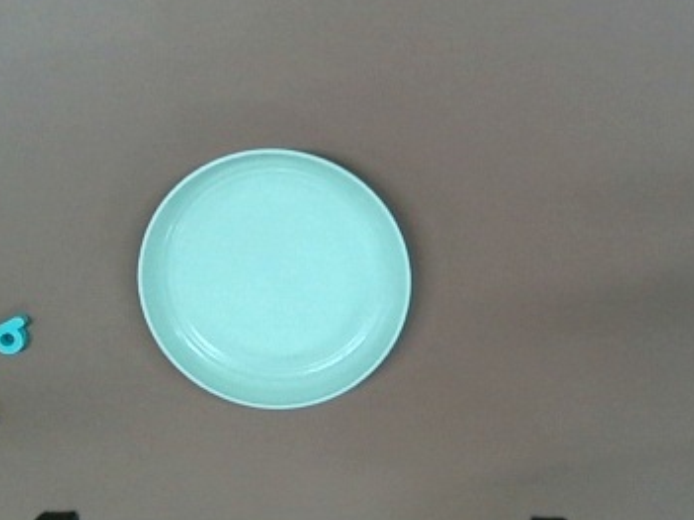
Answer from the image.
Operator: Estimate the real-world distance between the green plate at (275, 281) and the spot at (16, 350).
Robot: 211 mm
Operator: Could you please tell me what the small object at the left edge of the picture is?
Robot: A small blue-teal piece with a round hole
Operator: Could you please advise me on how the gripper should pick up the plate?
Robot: Please grasp it gently by its raised rim and keep it level while lifting.
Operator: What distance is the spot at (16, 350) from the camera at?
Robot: 599 mm
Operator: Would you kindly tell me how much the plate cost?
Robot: Sorry, I can't tell its price from the photo.
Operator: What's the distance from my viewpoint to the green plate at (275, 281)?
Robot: 582 mm
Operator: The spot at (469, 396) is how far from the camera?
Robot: 608 mm
